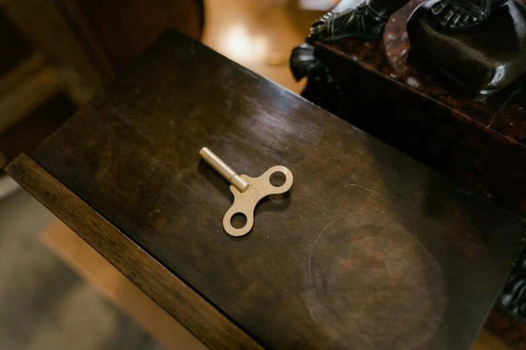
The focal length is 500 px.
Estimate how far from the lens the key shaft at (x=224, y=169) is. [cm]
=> About 31.2 cm.
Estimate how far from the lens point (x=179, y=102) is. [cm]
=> About 35.1 cm.
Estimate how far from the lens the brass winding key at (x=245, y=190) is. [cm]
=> About 31.0 cm.
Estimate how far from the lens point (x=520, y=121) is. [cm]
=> About 32.9 cm.
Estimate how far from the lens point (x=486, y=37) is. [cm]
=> About 31.6 cm.
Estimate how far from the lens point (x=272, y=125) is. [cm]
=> About 34.1 cm.
